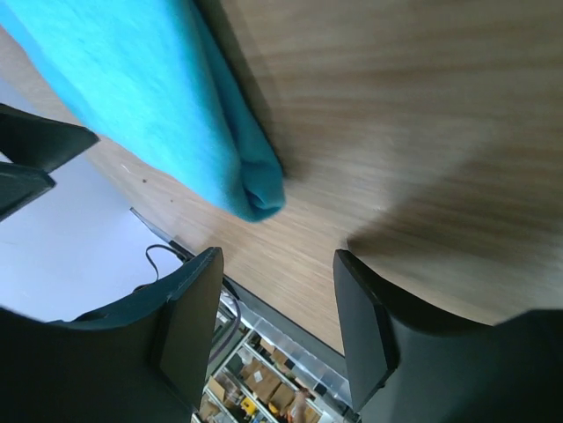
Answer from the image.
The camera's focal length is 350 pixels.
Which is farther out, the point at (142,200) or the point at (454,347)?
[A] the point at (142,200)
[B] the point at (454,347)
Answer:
A
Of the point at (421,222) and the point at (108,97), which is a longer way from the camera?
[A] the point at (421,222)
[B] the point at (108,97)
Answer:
B
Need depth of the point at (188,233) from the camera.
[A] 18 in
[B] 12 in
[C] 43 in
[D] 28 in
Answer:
A
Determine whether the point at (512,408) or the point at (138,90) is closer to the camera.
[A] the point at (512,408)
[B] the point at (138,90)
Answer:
A
